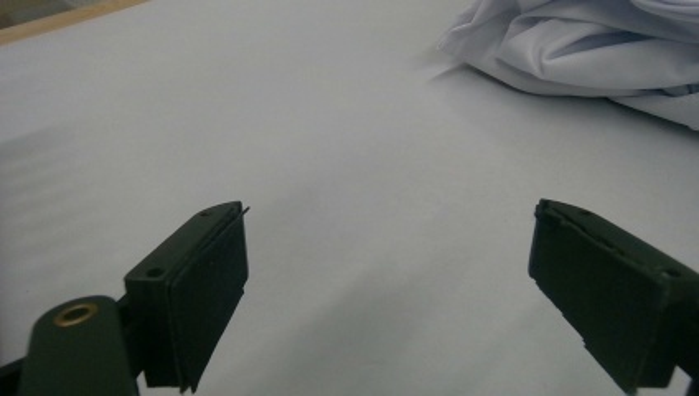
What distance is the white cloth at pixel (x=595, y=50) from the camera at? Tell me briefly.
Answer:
Around 0.187 m.
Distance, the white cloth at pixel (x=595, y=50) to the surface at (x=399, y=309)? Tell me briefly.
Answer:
0.171 m
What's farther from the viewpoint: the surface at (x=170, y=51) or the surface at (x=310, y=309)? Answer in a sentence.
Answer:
The surface at (x=170, y=51) is further.
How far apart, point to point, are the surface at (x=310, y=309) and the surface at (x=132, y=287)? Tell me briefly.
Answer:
Looks like 0.086 m.
